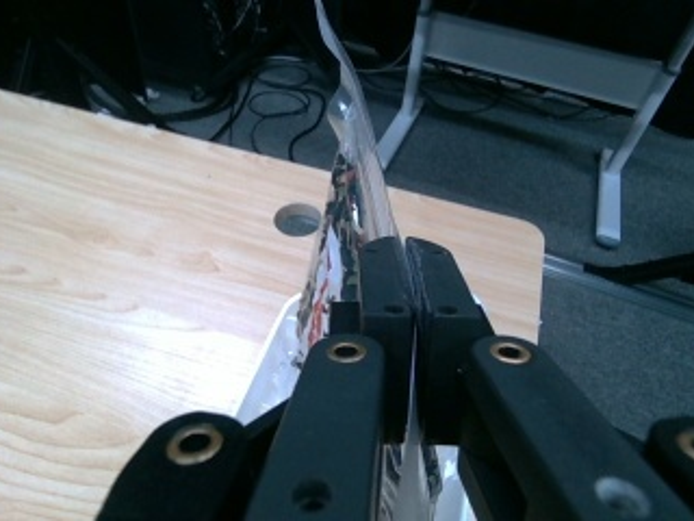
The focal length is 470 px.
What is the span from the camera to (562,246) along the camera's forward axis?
4.430 ft

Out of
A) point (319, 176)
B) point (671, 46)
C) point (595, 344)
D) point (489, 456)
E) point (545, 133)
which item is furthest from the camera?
point (545, 133)

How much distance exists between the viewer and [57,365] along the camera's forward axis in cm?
37.1

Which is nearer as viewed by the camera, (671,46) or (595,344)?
(595,344)

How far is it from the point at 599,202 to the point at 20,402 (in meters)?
1.511

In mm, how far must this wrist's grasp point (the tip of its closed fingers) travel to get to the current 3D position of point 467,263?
363

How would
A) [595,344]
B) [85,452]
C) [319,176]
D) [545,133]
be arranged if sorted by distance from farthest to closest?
[545,133]
[595,344]
[319,176]
[85,452]

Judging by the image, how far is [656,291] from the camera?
1.243 metres

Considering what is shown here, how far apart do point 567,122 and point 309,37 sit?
3.411ft

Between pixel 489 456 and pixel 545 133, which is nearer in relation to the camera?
pixel 489 456

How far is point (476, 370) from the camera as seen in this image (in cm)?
7.0

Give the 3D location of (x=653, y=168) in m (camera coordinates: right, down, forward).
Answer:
(1.080, -0.325, 1.620)

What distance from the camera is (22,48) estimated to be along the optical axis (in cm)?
140.7

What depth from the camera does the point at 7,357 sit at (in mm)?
375

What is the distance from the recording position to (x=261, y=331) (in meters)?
0.400

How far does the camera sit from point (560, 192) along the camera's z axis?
1.508 metres

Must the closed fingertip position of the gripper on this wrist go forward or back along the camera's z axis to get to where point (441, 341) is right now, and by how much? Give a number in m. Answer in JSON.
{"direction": "back", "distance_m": 0.032}

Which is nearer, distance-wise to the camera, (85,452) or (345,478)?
(345,478)

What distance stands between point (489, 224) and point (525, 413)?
45.9 centimetres

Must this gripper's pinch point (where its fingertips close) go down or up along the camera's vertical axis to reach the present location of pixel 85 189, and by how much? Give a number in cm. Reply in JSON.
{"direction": "up", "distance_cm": 8.3}

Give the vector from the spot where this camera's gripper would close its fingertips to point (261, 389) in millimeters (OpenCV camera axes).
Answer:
(-71, 82, 219)

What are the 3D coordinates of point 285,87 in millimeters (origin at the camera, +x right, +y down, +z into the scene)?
(-238, -669, 1830)

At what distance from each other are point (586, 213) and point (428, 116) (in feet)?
2.191

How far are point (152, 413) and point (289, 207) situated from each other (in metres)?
0.242

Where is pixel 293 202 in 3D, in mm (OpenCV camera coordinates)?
(-56, -61, 505)

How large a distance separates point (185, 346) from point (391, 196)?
0.263 m

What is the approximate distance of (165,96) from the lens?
1743 mm
